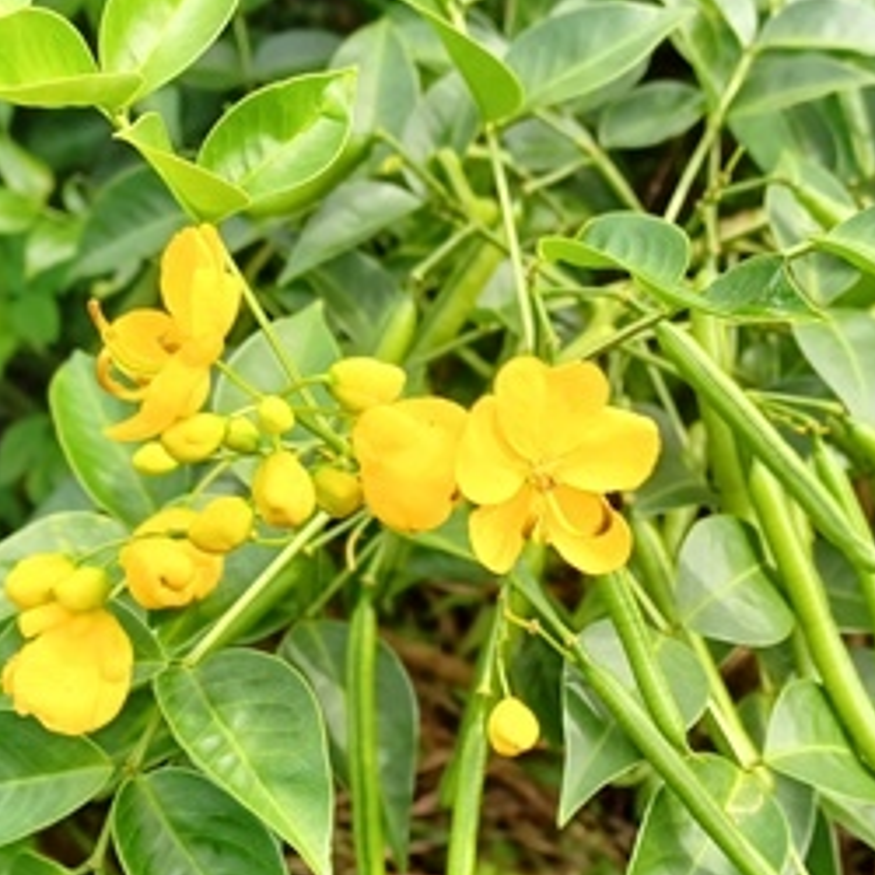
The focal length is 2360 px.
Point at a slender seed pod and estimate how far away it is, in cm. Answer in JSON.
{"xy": [369, 785], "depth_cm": 41.7}
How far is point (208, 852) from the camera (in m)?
0.359
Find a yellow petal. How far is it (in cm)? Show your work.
Pixel: (411, 460)
Edge pixels: (404, 533), (414, 397)
Apparent size = √((414 - 404)² + (533 - 397)²) = 136 px
Physical size ≈ 2.0 cm
Depth = focal length × physical size / apparent size = 2360 × 2.0 / 136 = 34.7 cm
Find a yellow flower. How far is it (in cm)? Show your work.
Pixel: (551, 467)
Edge pixels: (547, 540), (558, 369)
Apparent size = √((558 - 547)² + (540 - 369)²) = 171 px
Physical size ≈ 2.6 cm
Depth = focal length × physical size / apparent size = 2360 × 2.6 / 171 = 35.9 cm
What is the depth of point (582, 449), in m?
0.356
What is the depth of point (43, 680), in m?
0.347
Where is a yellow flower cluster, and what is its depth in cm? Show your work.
Pixel: (337, 474)
Edge pixels: (8, 579), (652, 425)
Apparent size = √((652 - 8)² + (579 - 425)²) = 662 px
Physical size ≈ 9.9 cm
Depth = focal length × physical size / apparent size = 2360 × 9.9 / 662 = 35.3 cm
